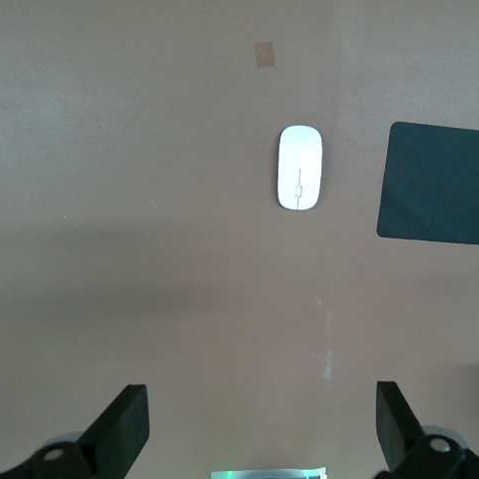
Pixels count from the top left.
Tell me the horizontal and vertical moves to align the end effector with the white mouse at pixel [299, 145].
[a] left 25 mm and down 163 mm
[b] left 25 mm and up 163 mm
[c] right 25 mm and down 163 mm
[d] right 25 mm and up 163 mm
d

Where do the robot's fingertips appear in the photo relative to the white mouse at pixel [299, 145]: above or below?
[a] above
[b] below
b

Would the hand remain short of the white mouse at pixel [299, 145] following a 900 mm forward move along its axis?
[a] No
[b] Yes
a

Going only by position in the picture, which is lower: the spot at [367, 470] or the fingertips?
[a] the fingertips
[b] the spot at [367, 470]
b

